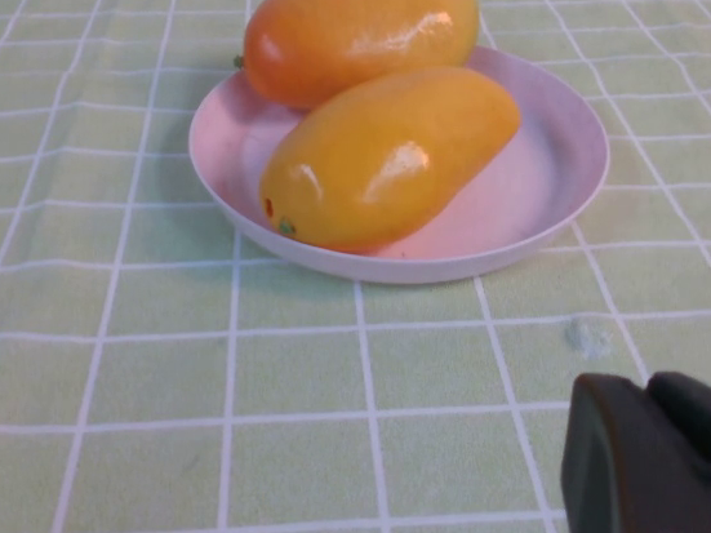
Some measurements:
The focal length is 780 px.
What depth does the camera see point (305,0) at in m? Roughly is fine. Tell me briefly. Roughly 0.37m.
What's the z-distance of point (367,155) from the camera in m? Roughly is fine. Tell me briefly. Approximately 0.29m.
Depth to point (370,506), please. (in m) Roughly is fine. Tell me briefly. Roughly 0.24m from the viewpoint.
